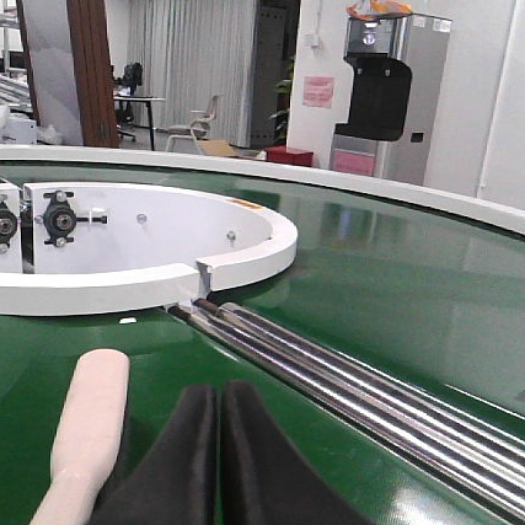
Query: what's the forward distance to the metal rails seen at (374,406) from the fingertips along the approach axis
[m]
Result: 0.329 meters
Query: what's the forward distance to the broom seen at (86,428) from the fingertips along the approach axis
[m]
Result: 0.191 meters
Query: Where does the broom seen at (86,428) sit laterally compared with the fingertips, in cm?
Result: 7.2 centimeters left
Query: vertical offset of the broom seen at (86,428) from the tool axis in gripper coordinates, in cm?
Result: 13.6 centimeters down
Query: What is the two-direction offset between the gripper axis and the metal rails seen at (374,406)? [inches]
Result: 5.3 inches right; 8.4 inches down
